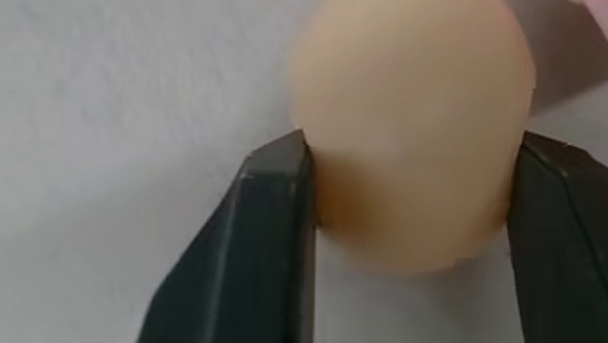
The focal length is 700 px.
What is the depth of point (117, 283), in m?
0.12
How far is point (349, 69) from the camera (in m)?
0.10
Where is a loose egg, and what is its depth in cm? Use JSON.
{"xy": [412, 112], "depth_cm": 9.3}
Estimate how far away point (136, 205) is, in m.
0.12
